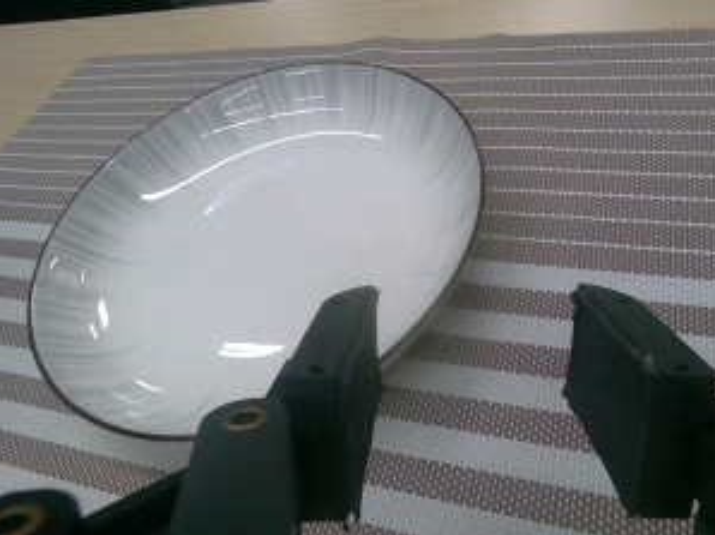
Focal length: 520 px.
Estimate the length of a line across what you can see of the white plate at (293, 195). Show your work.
Physical span: about 17.7 cm
Edge pixels: (31, 332), (476, 153)
Span in the image = sqrt((476 - 31)^2 + (332 - 153)^2) = 480 px
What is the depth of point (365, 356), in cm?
8.7
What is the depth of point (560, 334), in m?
0.184
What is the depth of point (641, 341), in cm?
7.9
